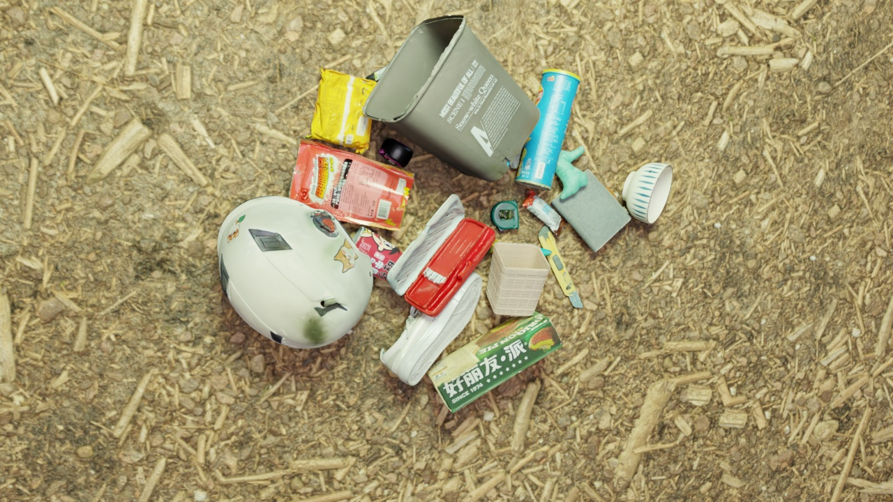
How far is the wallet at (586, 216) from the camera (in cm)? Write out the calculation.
Edges: (555, 198), (600, 248)
Real size across the view ≈ 13.1 cm
Size in the image = √((600 − 555)² + (248 − 198)²) = 67 px
Focal length ≈ 640 px
Distance = focal length × real size / size in the image = 640 × 13.1 / 67 = 125.1 cm
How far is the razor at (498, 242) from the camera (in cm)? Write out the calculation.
Edges: (492, 246), (551, 251)
Real size across the view ≈ 11.3 cm
Size in the image = √((551 − 492)² + (251 − 246)²) = 59 px
Distance = focal length × real size / size in the image = 640 × 11.3 / 59 = 122.6 cm
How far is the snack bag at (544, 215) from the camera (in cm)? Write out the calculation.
Edges: (525, 196), (562, 228)
Real size across the view ≈ 9.3 cm
Size in the image = √((562 − 525)² + (228 − 196)²) = 49 px
Distance = focal length × real size / size in the image = 640 × 9.3 / 49 = 121.5 cm
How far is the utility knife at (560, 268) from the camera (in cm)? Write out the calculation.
Edges: (541, 228), (576, 308)
Real size across the view ≈ 17.1 cm
Size in the image = √((576 − 541)² + (308 − 228)²) = 87 px
Distance = focal length × real size / size in the image = 640 × 17.1 / 87 = 125.8 cm
